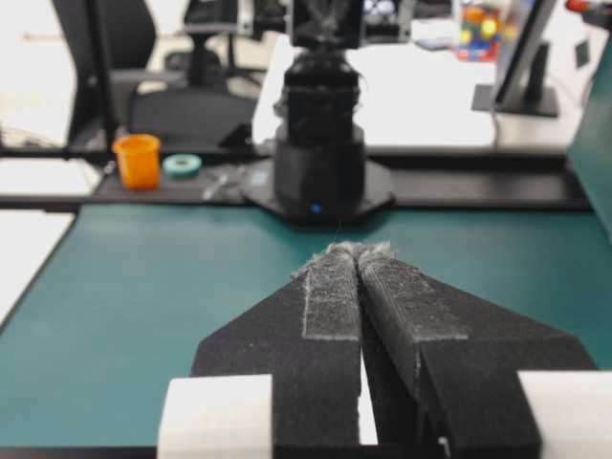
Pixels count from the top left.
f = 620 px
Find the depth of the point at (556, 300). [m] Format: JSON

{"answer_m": 0.68}

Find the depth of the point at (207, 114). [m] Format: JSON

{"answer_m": 1.83}

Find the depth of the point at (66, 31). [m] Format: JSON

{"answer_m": 1.62}

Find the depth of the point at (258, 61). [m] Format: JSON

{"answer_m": 3.32}

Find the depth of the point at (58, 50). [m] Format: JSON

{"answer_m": 3.63}

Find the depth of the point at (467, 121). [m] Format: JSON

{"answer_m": 1.19}

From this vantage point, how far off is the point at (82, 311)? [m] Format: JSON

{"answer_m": 0.63}

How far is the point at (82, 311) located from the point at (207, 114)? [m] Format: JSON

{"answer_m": 1.28}

